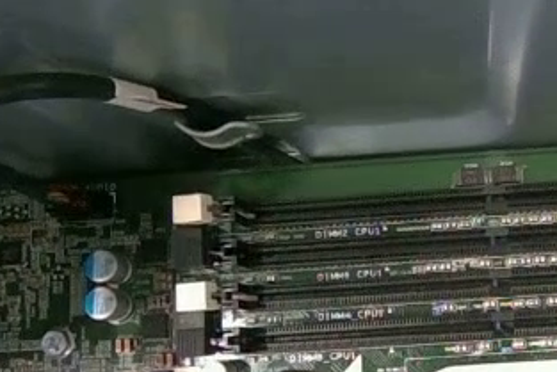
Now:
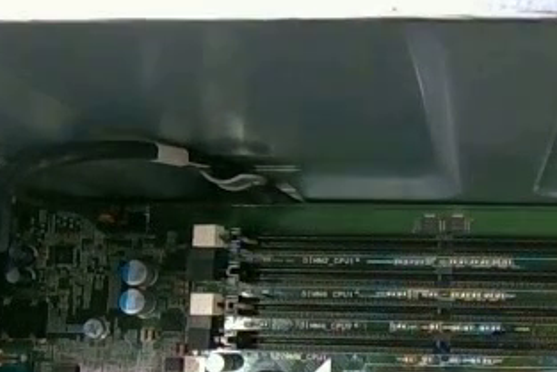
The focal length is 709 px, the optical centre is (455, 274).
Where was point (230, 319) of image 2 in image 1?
[229, 315]
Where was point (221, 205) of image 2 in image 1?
[205, 175]
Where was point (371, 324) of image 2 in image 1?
[409, 308]
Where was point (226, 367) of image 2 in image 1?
out of view
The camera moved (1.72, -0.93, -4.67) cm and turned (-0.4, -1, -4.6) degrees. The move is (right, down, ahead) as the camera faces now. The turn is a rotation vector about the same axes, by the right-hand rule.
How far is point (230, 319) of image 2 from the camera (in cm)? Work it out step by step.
Match in image 1: (229, 315)
Lens distortion: small
With the camera's turn undone = (229, 315) rotated by (0.4, 1, 4.6) degrees = (240, 292)
Shift in y = 292 - 319 = -27 px
Pixels from centre = 292 - 274 = 18 px
Depth = (focal length * move down - pixels from centre * move ahead) / shift = (709 * (-0.93) - 18 * (-4.67)) / (-27) = (-659.37 - (-84.06)) / (-27) = -575.31 / (-27) = 21.3 cm
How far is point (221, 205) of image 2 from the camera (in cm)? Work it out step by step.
Match in image 1: (205, 175)
Lens distortion: small
With the camera's turn undone = (205, 175) rotated by (0.4, 1, 4.6) degrees = (227, 151)
Shift in y = 151 - 205 = -54 px
Pixels from centre = 151 - 274 = -123 px
Depth = (focal length * move down - pixels from centre * move ahead) / shift = (709 * (-0.93) - (-123) * (-4.67)) / (-54) = (-659.37 - 574.41) / (-54) = -1233.78 / (-54) = 22.8 cm
